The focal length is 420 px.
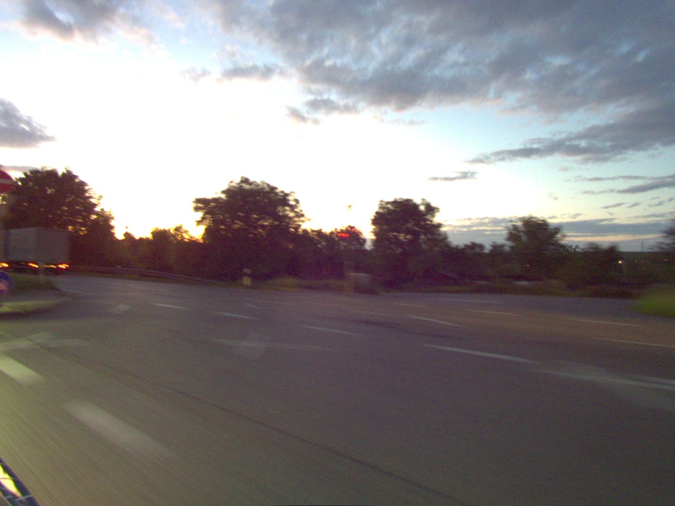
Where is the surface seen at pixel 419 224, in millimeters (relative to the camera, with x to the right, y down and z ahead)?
(11761, -4058, 61374)

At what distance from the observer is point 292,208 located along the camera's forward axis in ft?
162

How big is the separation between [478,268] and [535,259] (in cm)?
973

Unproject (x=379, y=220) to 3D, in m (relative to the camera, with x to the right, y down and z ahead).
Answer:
(6.06, -4.57, 61.56)

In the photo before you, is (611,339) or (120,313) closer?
(611,339)

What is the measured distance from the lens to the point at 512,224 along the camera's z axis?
63940 millimetres

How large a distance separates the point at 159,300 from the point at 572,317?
1360 cm

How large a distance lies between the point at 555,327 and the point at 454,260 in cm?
6338

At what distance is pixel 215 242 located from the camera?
29.1 metres

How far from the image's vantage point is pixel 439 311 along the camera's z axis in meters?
13.5

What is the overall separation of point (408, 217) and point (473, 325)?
50.2 m

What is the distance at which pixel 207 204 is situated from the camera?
29.2 m

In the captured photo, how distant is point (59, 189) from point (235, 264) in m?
35.7

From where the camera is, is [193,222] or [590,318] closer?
[590,318]

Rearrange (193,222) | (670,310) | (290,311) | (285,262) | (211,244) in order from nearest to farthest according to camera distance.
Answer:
(290,311) < (670,310) < (193,222) < (211,244) < (285,262)

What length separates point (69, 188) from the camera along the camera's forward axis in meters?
49.9

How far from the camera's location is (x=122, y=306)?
1219cm

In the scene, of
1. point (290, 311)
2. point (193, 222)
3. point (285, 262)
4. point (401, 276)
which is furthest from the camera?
point (401, 276)

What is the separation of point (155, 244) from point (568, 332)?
181ft

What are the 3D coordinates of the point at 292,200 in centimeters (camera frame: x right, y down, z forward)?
(-547, -623, 5092)

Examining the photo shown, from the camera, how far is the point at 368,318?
433 inches

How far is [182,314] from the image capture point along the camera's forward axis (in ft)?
34.2
